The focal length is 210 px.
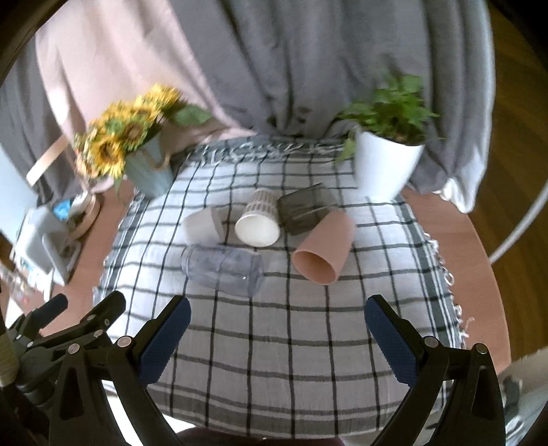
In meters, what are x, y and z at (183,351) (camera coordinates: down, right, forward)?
(0.180, -0.147, 0.270)

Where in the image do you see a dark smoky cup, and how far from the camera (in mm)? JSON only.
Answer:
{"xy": [303, 213], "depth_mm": 351}

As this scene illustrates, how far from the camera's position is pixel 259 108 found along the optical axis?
1.451 feet

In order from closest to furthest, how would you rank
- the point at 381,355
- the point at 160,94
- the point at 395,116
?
the point at 381,355, the point at 395,116, the point at 160,94

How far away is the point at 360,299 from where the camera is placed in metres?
0.30

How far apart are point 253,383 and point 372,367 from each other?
6.66 inches

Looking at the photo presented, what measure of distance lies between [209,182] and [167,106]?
22.4 centimetres

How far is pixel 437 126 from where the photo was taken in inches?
11.95

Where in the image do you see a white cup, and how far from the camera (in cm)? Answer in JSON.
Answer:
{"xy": [203, 225], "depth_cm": 33.9}

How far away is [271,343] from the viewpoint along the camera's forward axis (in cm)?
27.5

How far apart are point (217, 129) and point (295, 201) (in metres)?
0.36

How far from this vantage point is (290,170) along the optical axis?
500mm

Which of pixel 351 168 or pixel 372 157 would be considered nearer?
pixel 372 157

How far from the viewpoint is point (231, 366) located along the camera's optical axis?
0.26 metres

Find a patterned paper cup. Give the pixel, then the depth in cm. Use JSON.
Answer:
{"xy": [259, 220], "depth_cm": 33.2}

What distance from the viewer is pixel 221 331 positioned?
289 millimetres

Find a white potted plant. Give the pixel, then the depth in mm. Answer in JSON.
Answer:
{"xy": [387, 154], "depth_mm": 316}

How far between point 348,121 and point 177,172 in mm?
500

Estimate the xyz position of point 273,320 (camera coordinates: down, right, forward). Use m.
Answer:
(0.126, -0.005, 0.295)

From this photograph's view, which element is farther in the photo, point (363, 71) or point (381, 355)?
point (363, 71)

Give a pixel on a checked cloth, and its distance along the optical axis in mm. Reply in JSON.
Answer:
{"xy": [274, 343], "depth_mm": 275}

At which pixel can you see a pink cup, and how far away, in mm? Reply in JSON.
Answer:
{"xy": [324, 248], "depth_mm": 282}

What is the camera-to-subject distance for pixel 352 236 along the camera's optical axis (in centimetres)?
32.2
